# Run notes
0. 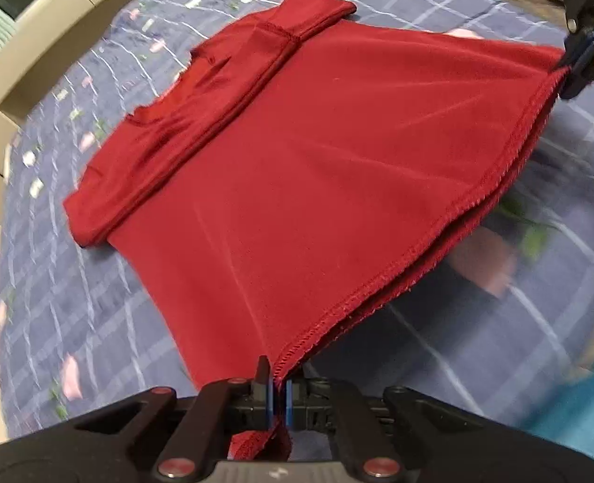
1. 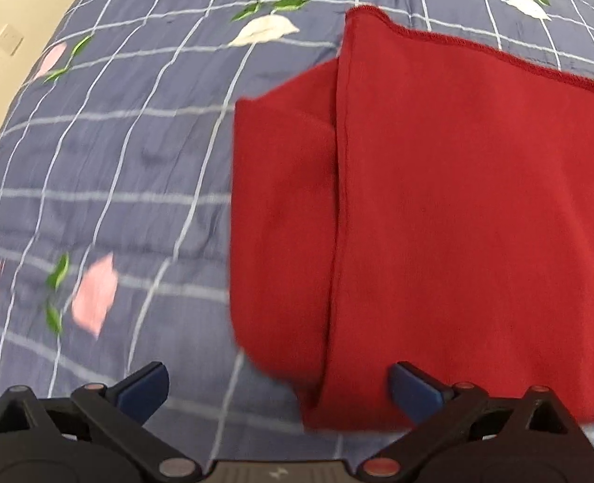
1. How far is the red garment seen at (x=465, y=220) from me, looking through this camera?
roughly 17.0 cm
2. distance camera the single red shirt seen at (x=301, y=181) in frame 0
roughly 26.0 cm
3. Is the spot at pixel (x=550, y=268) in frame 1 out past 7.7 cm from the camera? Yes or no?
yes
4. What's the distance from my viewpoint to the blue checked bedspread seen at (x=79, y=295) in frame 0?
roughly 35.9 cm
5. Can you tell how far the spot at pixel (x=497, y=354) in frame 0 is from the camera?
roughly 18.1 cm
